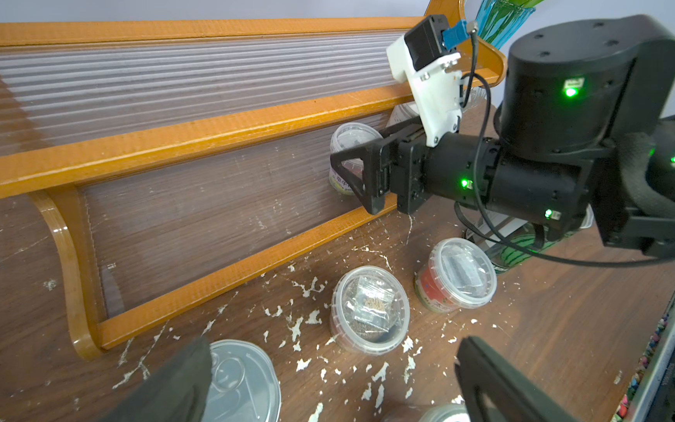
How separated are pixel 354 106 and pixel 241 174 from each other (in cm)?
19.3

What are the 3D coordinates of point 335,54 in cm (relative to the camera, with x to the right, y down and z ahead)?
(-0.3, -15.6, 27.4)

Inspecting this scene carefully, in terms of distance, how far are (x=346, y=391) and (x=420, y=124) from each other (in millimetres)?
245

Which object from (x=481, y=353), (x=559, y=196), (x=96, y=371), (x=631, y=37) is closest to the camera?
(x=481, y=353)

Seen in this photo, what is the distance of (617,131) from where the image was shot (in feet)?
0.505

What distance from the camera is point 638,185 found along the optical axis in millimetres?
149

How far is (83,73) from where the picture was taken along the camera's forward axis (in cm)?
17.4

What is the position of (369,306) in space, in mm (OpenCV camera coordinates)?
(28, 79, 235)

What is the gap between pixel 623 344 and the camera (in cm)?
35.8

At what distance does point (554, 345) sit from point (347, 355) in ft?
0.865

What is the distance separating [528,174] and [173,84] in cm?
26.2

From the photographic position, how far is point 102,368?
0.703 ft

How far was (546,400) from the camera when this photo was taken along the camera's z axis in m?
0.063

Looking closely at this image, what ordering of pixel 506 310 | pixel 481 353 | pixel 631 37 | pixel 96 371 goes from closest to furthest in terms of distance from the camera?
pixel 481 353 < pixel 631 37 < pixel 96 371 < pixel 506 310

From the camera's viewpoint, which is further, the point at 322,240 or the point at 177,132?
the point at 322,240

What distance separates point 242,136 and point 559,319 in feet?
1.431

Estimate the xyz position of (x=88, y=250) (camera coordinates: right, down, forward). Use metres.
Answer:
(-0.233, 0.035, 0.240)

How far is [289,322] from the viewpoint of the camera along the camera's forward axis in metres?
0.269

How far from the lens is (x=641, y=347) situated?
36.2cm

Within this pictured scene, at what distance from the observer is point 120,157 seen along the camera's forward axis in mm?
142

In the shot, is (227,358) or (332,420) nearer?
(227,358)

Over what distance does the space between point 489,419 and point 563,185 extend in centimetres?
15.7

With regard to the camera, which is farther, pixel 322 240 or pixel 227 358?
pixel 322 240
